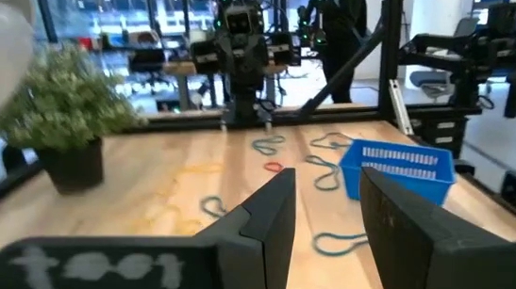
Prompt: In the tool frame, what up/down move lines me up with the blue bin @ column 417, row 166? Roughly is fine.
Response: 7 inches down.

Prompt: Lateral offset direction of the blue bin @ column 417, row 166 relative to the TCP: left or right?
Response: Right.

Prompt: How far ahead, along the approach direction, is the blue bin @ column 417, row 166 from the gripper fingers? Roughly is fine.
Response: 14 inches.

